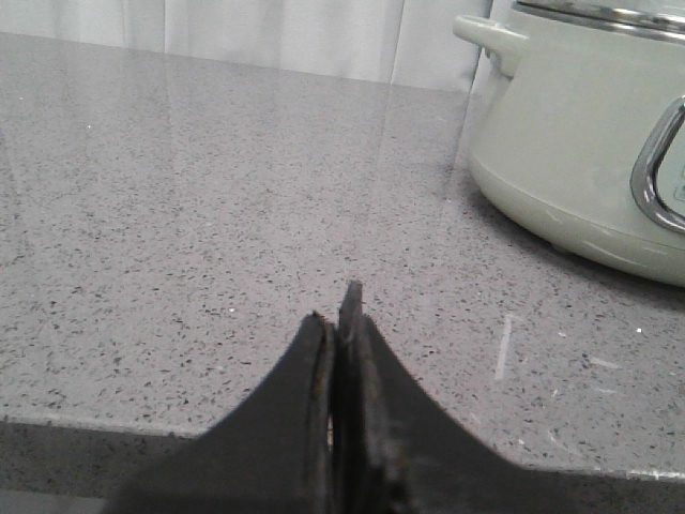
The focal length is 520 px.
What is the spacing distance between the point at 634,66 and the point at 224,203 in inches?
9.58

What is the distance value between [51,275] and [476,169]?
0.267 meters

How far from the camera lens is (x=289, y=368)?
0.094 meters

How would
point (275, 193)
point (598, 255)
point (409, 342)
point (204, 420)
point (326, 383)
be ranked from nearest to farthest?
1. point (326, 383)
2. point (204, 420)
3. point (409, 342)
4. point (598, 255)
5. point (275, 193)

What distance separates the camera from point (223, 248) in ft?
0.954

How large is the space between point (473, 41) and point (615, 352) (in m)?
0.199

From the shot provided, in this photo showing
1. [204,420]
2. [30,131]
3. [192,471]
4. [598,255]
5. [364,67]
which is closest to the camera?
[192,471]

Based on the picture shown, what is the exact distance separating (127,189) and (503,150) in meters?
0.243

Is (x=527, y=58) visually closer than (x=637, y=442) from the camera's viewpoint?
No

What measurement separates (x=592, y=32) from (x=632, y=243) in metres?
0.113

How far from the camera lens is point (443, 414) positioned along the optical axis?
78mm

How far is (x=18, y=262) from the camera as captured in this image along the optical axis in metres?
0.256

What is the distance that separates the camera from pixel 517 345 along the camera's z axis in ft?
0.802

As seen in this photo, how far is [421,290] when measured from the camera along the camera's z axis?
276 mm

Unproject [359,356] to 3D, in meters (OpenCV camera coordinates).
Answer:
(0.003, 0.024, 0.101)

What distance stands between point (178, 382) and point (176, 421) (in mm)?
19

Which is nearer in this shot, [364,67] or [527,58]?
[527,58]

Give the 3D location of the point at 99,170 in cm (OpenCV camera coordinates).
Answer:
(-16.8, -4.3, 36.4)

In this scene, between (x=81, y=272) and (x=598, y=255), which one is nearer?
(x=81, y=272)

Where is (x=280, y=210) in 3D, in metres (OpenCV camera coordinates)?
(-0.041, -0.015, 0.342)

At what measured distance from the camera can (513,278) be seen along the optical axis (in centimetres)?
29.8

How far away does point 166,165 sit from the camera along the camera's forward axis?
38.6cm

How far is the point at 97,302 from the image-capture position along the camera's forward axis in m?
0.236
